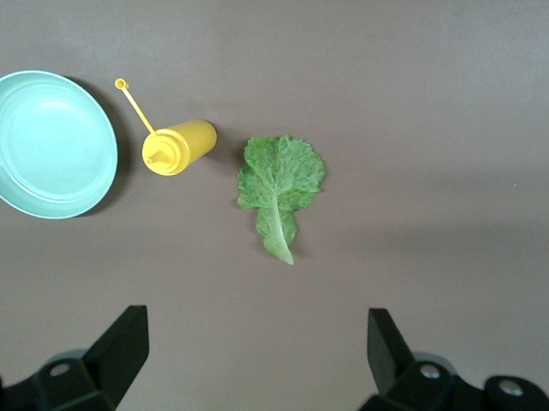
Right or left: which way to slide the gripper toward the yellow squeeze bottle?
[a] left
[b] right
a
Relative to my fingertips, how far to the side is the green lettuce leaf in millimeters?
Right by 5 mm.
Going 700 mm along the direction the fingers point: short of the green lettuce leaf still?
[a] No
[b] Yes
a
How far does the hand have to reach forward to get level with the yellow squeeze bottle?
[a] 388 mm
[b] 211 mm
b
